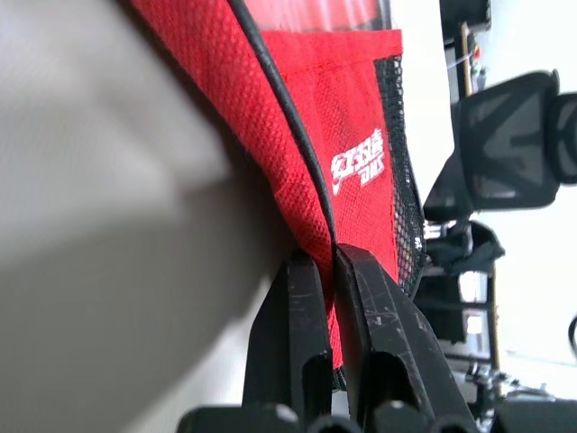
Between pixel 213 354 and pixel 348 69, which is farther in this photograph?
pixel 348 69

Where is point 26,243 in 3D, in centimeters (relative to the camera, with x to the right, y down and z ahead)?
(-4.9, 0.5, 6.5)

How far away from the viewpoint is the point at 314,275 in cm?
7.6

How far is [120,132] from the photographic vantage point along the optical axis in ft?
0.24

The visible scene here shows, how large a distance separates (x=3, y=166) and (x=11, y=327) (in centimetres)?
3.1

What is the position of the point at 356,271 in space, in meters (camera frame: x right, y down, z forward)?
(0.015, 0.012, 0.078)

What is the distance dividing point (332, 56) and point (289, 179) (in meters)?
0.07

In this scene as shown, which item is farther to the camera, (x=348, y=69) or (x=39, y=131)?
(x=348, y=69)

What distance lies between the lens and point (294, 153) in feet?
0.25

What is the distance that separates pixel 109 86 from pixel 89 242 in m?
0.03

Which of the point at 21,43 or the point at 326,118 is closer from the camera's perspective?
the point at 21,43

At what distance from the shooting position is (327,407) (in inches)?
2.56

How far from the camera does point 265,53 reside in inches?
2.63

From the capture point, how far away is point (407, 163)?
0.22 m

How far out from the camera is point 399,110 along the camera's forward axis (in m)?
0.20

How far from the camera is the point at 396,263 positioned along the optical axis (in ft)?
0.63

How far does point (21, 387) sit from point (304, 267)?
0.208 ft
